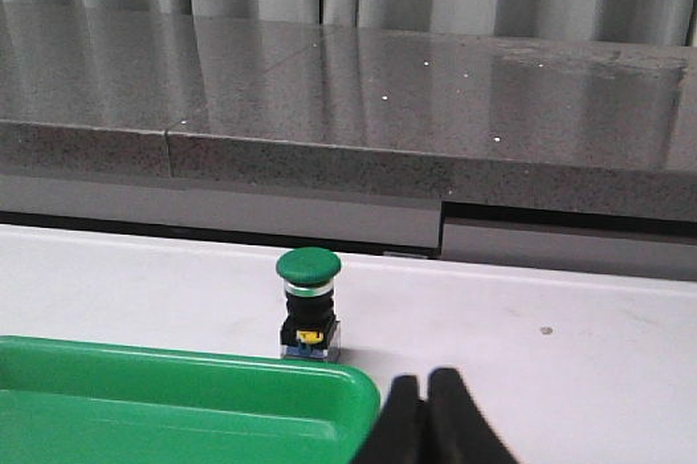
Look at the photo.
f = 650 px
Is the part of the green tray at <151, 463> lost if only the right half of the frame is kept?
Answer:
yes
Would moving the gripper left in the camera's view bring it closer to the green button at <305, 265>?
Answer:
yes
